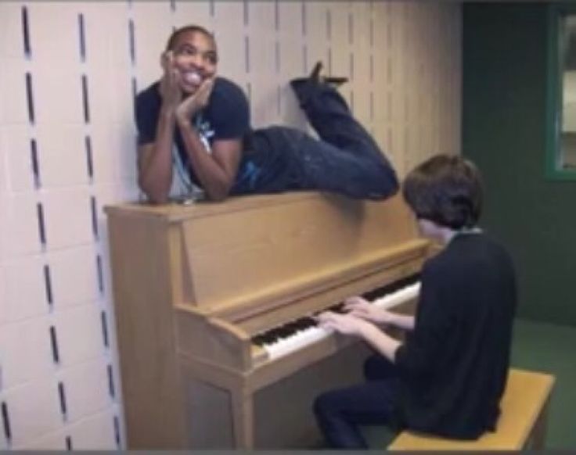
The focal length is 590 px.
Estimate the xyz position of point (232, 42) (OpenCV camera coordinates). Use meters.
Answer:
(-0.21, -0.69, 2.22)

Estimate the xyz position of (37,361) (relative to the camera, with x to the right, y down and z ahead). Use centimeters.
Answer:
(-73, 39, 174)

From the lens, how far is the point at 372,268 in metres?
2.24

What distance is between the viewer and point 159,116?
1797 mm

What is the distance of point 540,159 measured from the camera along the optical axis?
3.07 meters

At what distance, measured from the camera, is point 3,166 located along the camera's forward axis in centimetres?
161

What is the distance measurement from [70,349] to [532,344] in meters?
2.47

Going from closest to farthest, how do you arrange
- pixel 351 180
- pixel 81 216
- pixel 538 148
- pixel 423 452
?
pixel 423 452
pixel 81 216
pixel 351 180
pixel 538 148

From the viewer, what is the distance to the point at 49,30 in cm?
167

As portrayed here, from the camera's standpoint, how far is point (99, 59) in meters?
1.81

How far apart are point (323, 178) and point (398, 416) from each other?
33.8 inches

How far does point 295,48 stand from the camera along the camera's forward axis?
8.18 feet

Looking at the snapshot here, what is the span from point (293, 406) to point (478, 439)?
37.4 inches

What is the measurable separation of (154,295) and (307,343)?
1.53ft

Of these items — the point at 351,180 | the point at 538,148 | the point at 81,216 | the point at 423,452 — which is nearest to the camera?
the point at 423,452

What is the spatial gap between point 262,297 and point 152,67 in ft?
2.81

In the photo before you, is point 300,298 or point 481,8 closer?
point 300,298

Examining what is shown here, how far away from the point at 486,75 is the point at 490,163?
0.50 m

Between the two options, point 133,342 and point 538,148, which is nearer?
point 133,342

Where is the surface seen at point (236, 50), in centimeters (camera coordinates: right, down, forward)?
(-19, -67, 225)

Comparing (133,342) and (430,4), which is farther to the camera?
(430,4)

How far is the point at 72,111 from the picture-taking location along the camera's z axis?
176 centimetres

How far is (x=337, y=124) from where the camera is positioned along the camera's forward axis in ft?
7.91
